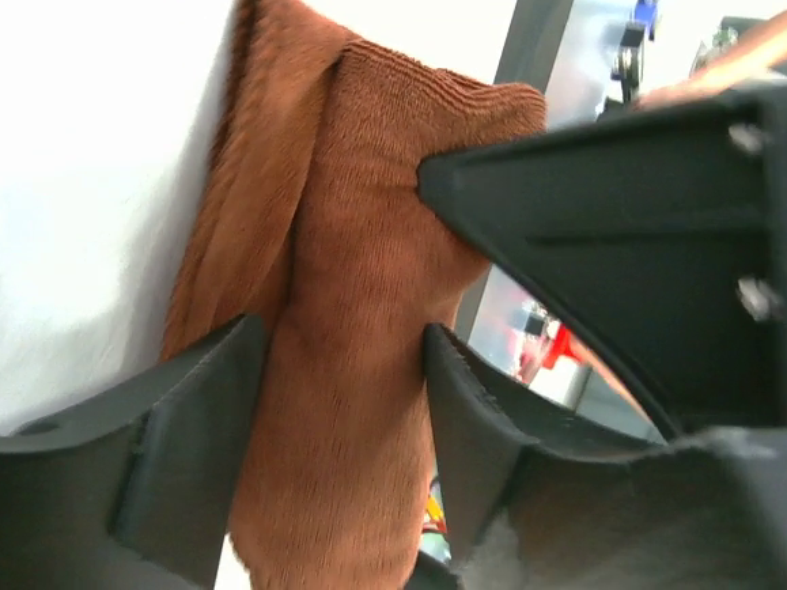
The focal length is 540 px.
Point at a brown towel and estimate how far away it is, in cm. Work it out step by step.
Position in the image: (314, 237)
Edges: (243, 561), (393, 53)
Size in pixels = √((393 - 243)² + (561 - 53)²) = 530 px
Physical size ≈ 14.6 cm
Distance = focal length × physical size / size in pixels = 540 × 14.6 / 530 = 14.9 cm
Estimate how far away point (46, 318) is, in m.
0.098
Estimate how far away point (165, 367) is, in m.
0.104
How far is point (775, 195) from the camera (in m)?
0.094
